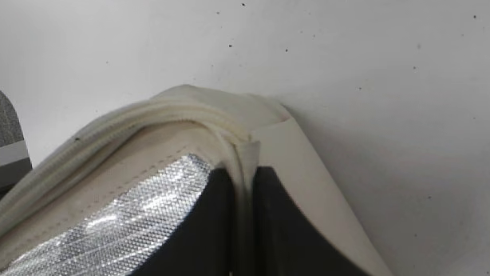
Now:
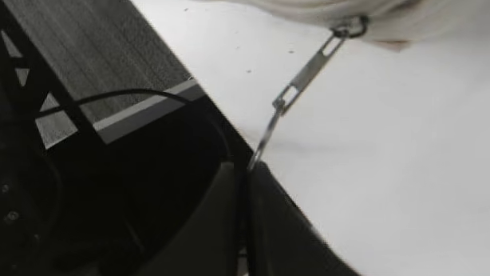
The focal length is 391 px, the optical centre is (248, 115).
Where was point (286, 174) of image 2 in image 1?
out of view
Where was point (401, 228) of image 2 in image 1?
out of view
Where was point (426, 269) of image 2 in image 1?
out of view
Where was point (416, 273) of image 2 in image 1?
out of view
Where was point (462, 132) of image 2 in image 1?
out of view
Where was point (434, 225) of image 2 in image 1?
out of view
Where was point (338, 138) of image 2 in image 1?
out of view
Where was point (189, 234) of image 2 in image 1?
on the gripper
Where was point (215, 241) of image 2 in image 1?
on the gripper
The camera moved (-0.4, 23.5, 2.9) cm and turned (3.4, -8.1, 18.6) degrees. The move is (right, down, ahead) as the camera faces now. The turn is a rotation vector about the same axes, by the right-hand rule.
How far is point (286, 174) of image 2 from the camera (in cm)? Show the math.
Match in image 1: out of view, so can't triangulate
Depth by eye ≈ 26.0 cm
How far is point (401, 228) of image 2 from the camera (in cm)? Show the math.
Match in image 1: out of view, so can't triangulate
Depth by eye ≈ 23.2 cm
